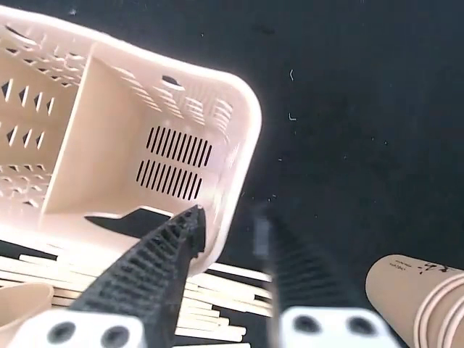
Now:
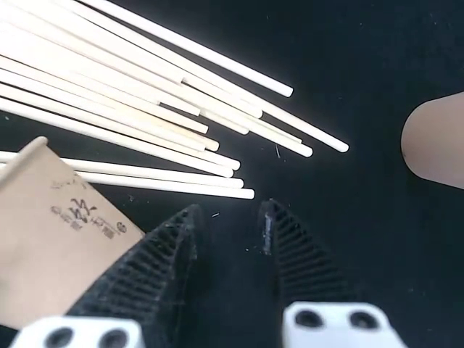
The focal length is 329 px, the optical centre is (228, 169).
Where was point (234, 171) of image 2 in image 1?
[243, 336]
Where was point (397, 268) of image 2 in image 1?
out of view
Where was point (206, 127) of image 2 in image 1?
[218, 312]
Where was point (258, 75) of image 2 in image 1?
[245, 272]
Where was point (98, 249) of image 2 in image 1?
out of view
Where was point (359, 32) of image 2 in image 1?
[311, 223]
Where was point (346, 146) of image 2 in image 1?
hidden
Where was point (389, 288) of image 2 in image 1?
out of view
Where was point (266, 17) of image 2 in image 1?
[243, 231]
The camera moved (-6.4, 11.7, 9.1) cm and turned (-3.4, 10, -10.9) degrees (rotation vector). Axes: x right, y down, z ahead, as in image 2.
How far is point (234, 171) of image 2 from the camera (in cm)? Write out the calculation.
Same point in image 1: (243, 336)
Lens distortion: small
With the camera's turn undone = (243, 336) rotated by (3.4, -10, 10.9) degrees = (156, 309)
Shift in y = 309 − 171 = 138 px
Pixels from centre = 309 − 169 = 140 px
Depth = (focal length × move down − pixels from centre × move ahead) ÷ shift = (329 × 11.7 − 140 × 9.1) ÷ 138 = (3849.3 − 1274) ÷ 138 = 2575.3 ÷ 138 = 18.7 cm
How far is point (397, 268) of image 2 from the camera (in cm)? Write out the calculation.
Same point in image 1: out of view, so can't triangulate
Depth ≈ 21.5 cm
